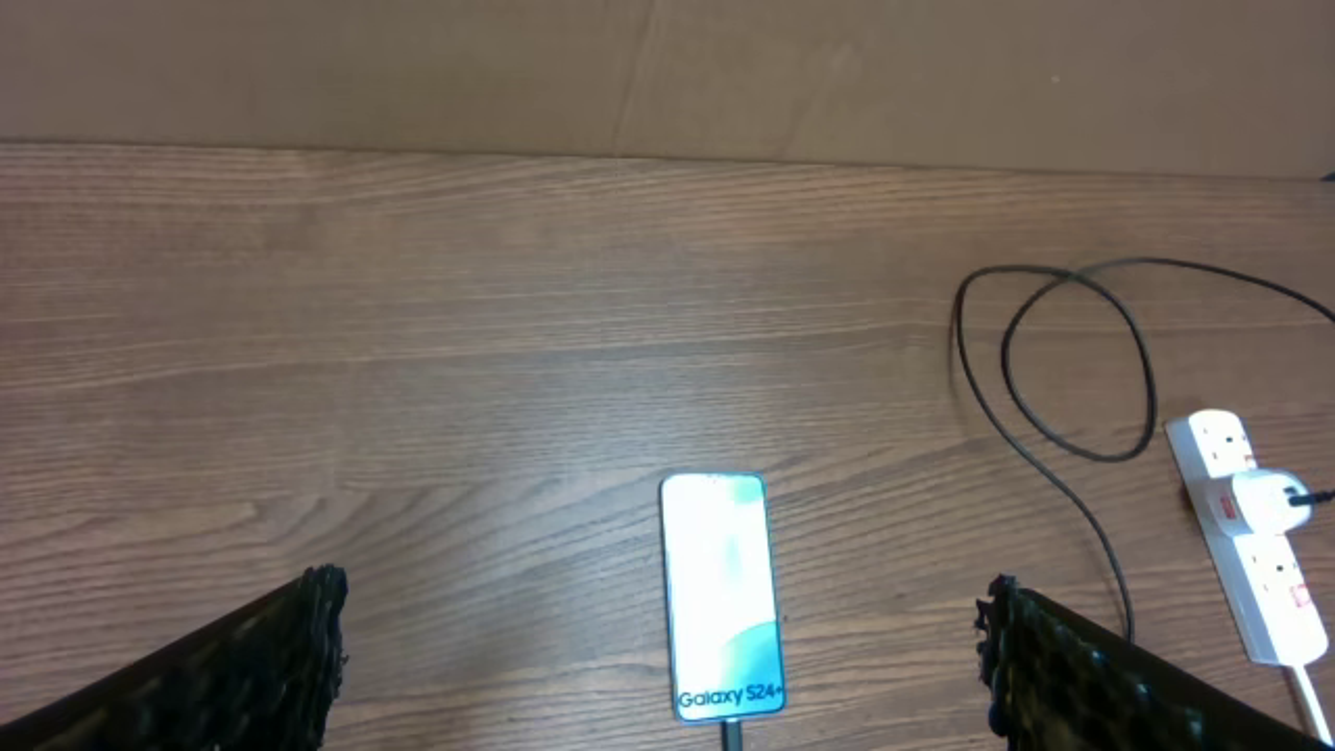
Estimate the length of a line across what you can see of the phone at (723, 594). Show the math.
Physical size ≈ 7.4 cm
Edges: (668, 599), (774, 591)
Apparent size = √((774 - 668)² + (599 - 591)²) = 106 px
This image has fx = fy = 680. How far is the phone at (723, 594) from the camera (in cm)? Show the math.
Depth = focal length × physical size / apparent size = 680 × 7.4 / 106 = 47.5 cm
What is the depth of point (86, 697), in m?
0.06
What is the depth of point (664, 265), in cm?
53.2
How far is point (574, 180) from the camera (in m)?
0.54
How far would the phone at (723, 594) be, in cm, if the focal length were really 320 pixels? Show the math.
Depth = focal length × physical size / apparent size = 320 × 7.4 / 106 = 22.3 cm
